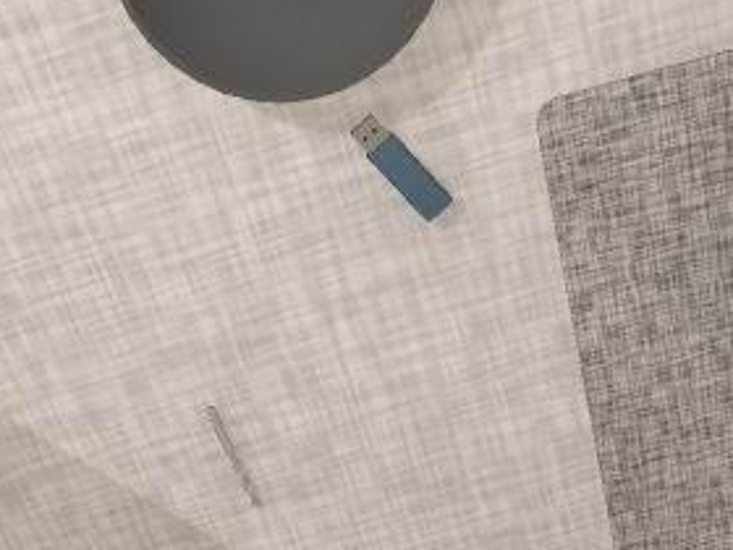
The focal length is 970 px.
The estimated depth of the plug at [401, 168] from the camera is 41.6 centimetres.
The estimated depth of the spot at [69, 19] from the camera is 39.3 centimetres.
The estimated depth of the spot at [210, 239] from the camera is 42.9 centimetres.
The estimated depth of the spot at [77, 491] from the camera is 46.7 centimetres.
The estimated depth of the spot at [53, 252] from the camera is 42.5 centimetres.
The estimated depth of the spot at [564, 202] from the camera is 43.6 centimetres.
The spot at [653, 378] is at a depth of 47.0 centimetres.
